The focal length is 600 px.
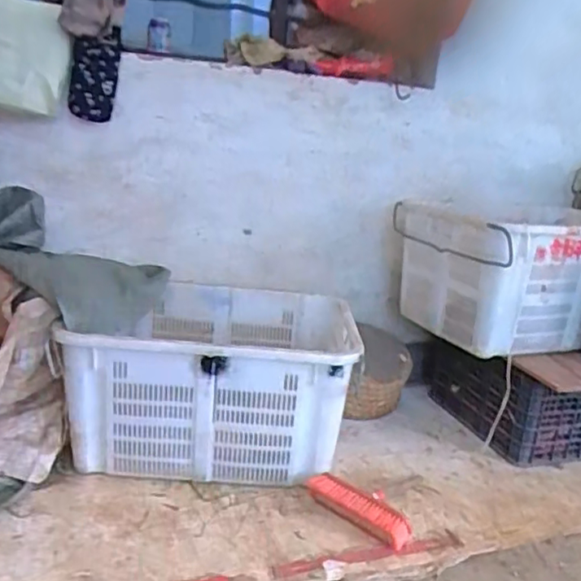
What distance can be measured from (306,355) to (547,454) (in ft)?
2.71

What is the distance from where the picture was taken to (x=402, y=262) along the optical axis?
194.7cm

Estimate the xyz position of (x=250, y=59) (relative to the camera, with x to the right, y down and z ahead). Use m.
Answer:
(-0.120, -0.685, 1.774)

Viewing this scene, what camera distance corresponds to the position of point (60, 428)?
54.44 inches

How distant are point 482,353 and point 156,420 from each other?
2.843 feet

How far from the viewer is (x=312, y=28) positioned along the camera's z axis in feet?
6.36

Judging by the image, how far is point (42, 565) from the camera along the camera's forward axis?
43.21 inches

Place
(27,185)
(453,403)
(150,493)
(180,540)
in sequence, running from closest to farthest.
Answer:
(180,540), (150,493), (27,185), (453,403)

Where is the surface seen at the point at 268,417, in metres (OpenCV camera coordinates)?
(-0.048, 0.282, 1.323)

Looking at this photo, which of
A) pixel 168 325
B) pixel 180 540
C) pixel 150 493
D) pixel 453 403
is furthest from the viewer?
pixel 453 403

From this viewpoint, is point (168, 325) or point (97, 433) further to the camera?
point (168, 325)

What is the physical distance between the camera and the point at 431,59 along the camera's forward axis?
1890 mm

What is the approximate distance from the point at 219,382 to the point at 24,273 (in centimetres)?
50.4

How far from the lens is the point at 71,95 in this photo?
148.0 cm

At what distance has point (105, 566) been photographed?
43.66 inches

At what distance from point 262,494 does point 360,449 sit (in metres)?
0.34

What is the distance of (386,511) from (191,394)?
47.6cm

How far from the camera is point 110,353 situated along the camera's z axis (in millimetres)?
1250

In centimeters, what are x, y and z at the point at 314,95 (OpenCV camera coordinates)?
(7.5, -61.1, 187.2)

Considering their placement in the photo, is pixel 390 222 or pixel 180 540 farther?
pixel 390 222

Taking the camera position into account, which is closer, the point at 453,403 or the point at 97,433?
the point at 97,433

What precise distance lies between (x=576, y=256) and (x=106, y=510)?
1322mm

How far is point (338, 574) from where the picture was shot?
3.689ft
